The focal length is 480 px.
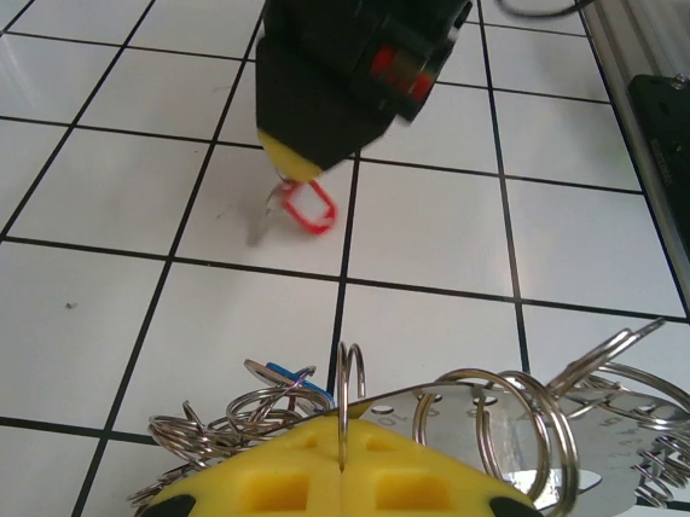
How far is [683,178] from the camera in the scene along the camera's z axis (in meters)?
0.332

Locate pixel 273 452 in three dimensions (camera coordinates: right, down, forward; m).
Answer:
(-0.012, 0.031, 0.076)

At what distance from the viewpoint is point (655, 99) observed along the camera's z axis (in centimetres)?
38.1

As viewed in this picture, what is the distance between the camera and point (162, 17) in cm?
41.7

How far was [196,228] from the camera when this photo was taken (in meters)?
0.286

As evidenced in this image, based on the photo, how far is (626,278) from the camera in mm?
289

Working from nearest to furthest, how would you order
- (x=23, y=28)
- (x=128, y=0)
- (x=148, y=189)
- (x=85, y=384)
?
1. (x=85, y=384)
2. (x=148, y=189)
3. (x=23, y=28)
4. (x=128, y=0)

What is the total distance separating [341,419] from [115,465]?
0.170m

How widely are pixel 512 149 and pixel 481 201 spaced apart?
2.44 inches

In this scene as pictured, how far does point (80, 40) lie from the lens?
390 mm

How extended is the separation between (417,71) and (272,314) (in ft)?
0.492

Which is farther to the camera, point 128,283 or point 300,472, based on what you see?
point 128,283

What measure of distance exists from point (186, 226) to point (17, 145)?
140 millimetres

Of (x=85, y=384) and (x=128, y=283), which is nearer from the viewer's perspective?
(x=85, y=384)

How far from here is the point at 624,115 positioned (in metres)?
0.383

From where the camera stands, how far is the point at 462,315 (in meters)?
0.265

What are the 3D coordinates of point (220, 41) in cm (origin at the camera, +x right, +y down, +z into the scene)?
(-10.5, -18.2, 40.2)

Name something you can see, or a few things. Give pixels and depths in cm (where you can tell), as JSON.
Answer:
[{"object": "thin silvery metal keyring", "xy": [604, 441]}, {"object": "red tag", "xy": [296, 205], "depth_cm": 30.2}]
